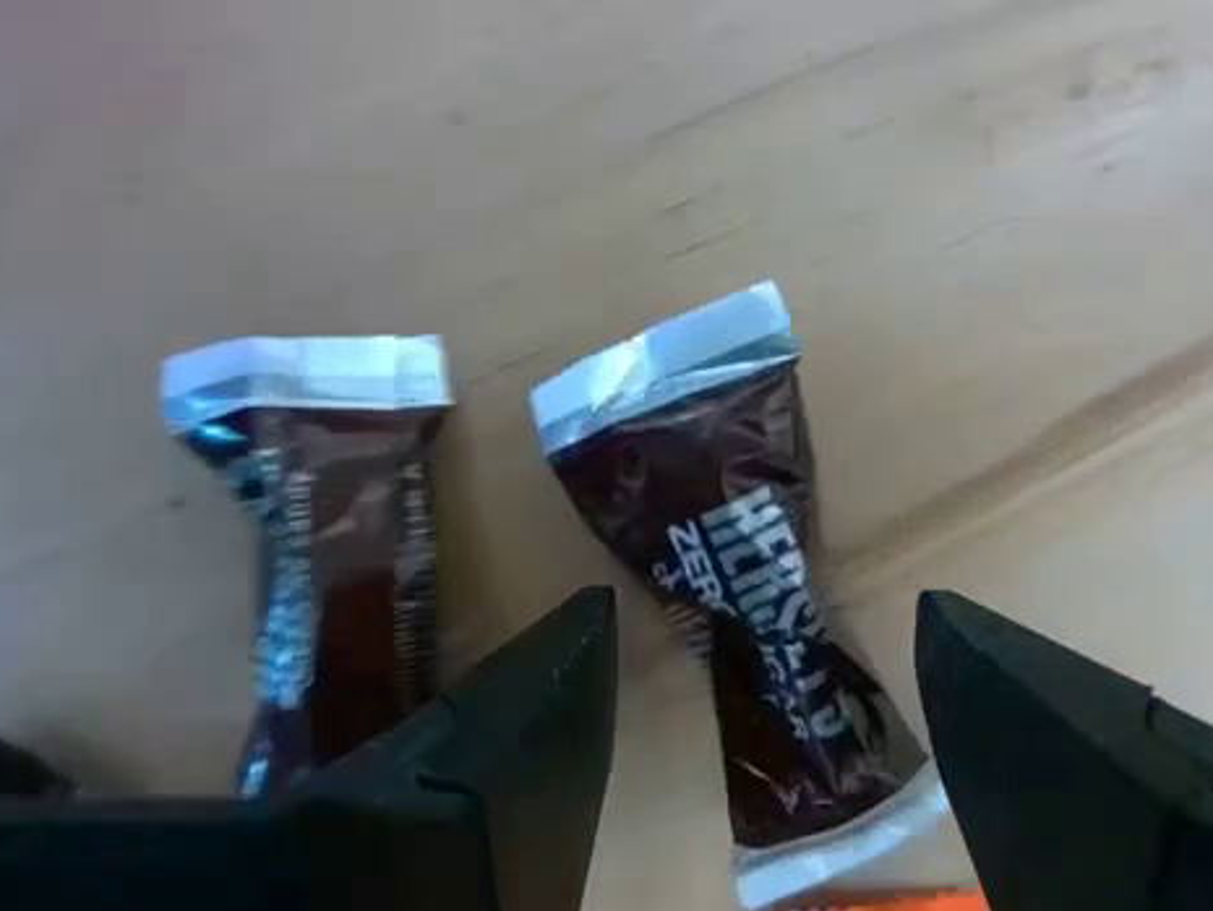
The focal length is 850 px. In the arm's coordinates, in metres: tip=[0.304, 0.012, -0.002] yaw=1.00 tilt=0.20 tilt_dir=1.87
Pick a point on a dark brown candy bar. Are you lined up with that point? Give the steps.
Dark brown candy bar: pixel (749, 614)
Going straight down, the gripper lands at: (771, 625)
Offset right in the picture ≈ -0.005 m
Offset up in the picture ≈ 0.005 m
Picture right, in the arm's axes = (cos(yaw), sin(yaw)) = (cos(1.00), sin(1.00)) = (0.540, 0.841)
Picture up, in the arm's axes = (-sin(yaw), cos(yaw)) = (-0.841, 0.540)
Move = offset right × picture right + offset up × picture up = -0.005 × (0.540, 0.841) + 0.005 × (-0.841, 0.540) = (-0.007, -0.002) m
New position = tip + move = (0.304, 0.012) + (-0.007, -0.002) = (0.297, 0.010) m
Length of the move = √((-0.007)² + (-0.002)²) = 0.007 m
Lined up (within 0.02 m)? 0.007 < 0.02, so yes
